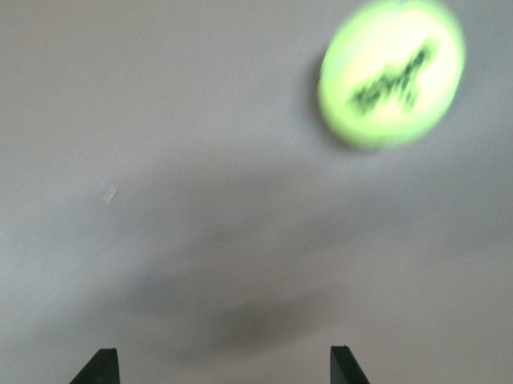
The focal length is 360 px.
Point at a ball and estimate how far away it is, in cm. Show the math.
Location: (393, 62)
Edge pixels: (319, 74), (461, 74)
Apparent size = 461 − 319 = 142 px
Actual size ≈ 6.6 cm
Depth = focal length × actual size / apparent size = 360 × 6.6 / 142 = 16.7 cm
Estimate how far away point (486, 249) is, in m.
0.231
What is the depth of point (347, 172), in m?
0.232
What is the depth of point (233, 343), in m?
0.262
